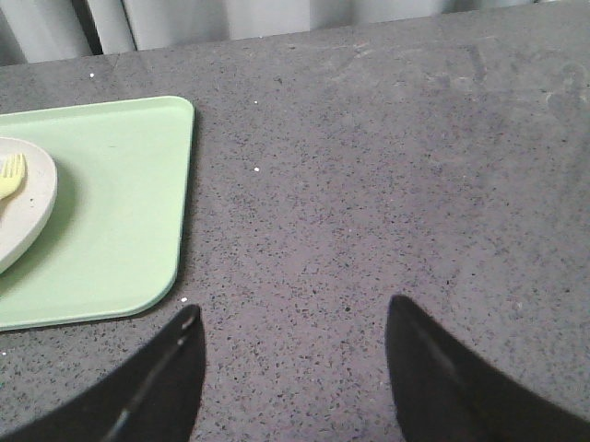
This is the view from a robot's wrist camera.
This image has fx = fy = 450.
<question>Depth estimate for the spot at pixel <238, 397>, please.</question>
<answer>about 27.9 cm</answer>
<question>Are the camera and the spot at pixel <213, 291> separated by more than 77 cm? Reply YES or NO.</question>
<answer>NO</answer>
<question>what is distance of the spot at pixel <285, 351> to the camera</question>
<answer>about 29.6 cm</answer>
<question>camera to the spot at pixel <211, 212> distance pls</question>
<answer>about 38.6 cm</answer>
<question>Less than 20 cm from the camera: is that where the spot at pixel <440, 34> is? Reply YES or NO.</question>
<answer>NO</answer>
